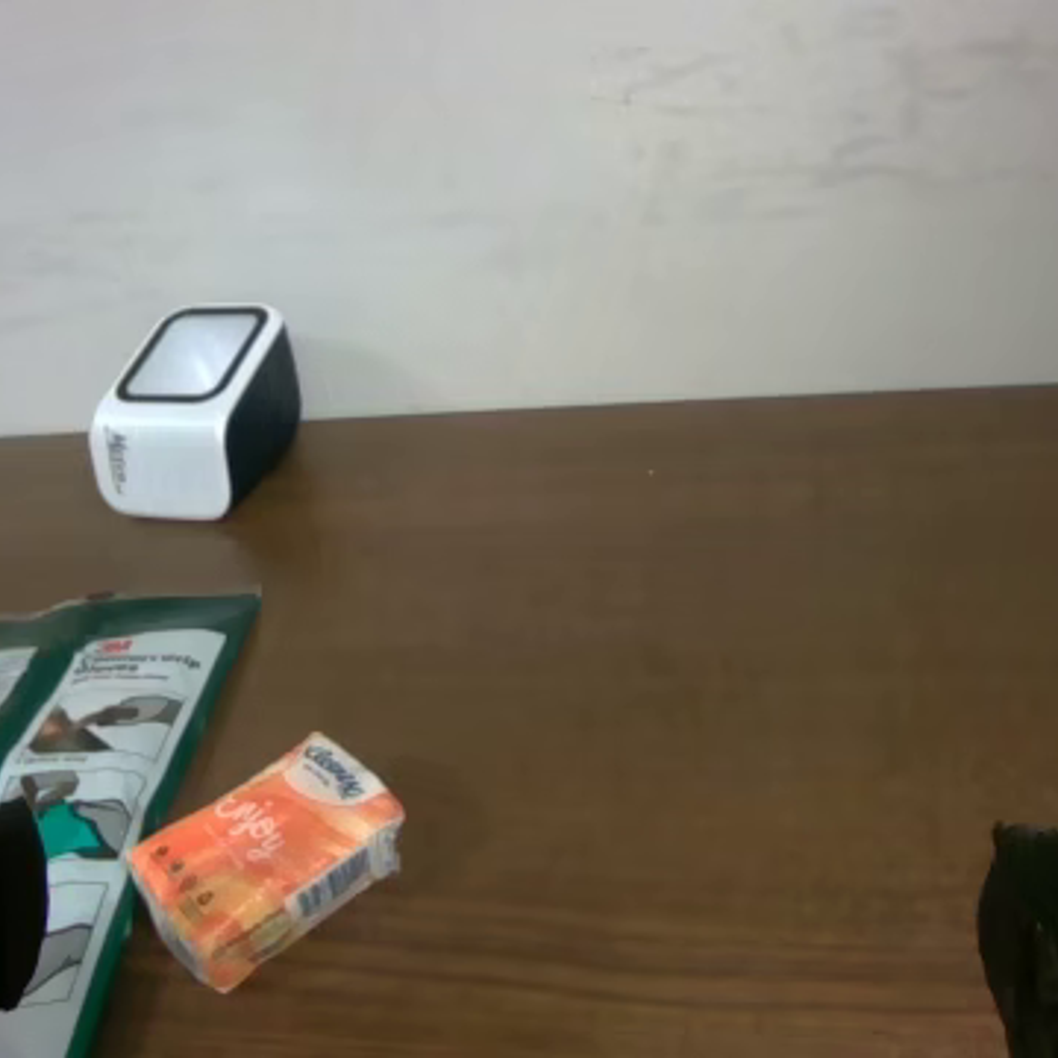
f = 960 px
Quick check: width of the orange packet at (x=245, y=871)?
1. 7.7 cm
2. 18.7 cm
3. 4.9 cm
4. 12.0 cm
3.
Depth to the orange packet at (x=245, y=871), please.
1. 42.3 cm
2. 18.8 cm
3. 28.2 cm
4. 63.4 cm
3.
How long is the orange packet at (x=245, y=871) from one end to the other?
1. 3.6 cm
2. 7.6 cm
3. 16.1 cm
2.
